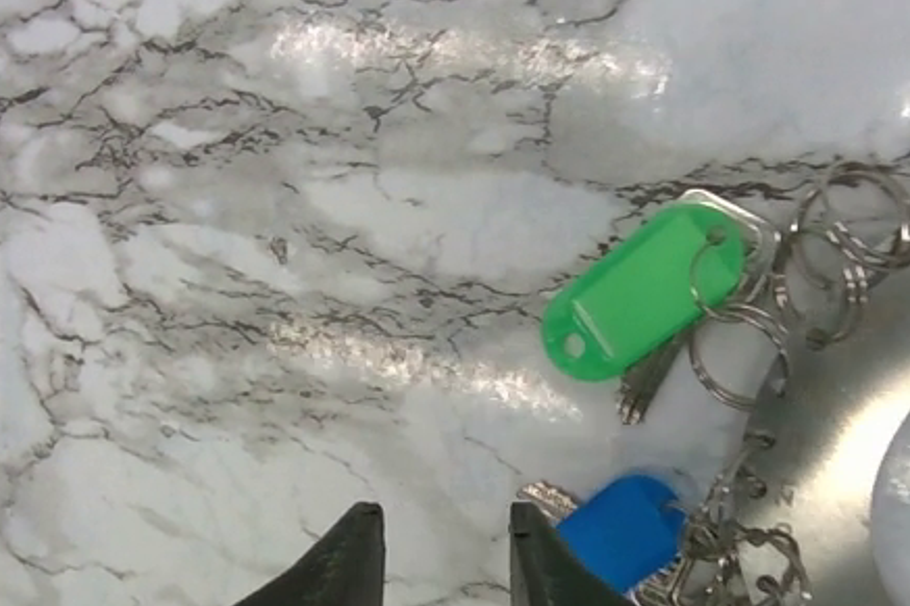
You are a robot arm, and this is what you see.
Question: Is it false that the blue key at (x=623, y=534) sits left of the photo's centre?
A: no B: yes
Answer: B: yes

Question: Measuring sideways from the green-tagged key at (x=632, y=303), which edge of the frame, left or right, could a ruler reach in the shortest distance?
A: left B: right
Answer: B: right

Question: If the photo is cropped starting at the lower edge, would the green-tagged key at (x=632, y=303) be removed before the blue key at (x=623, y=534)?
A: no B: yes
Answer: A: no

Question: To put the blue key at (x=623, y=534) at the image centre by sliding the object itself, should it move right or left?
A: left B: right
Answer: A: left

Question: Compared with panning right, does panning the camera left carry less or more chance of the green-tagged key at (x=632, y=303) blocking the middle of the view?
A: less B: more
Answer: A: less

